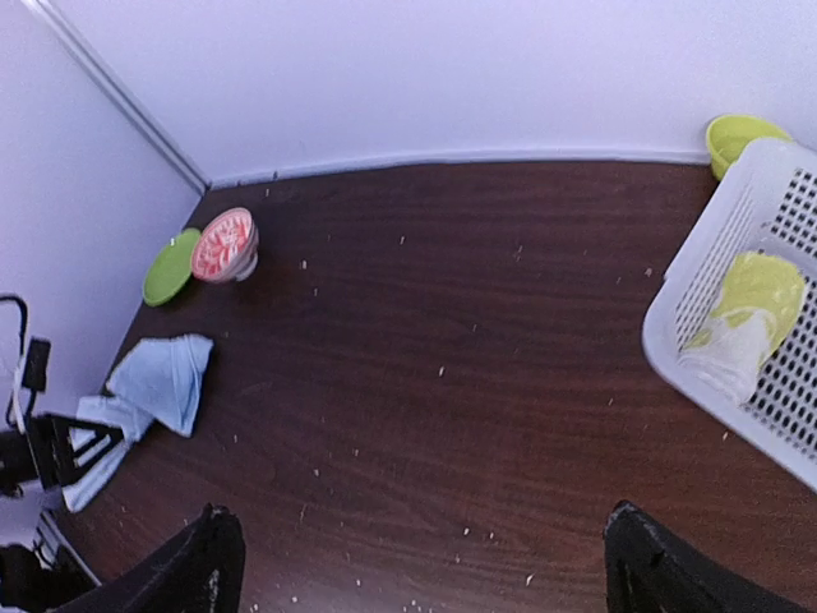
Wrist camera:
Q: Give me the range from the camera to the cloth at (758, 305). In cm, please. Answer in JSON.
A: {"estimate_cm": 25.3}
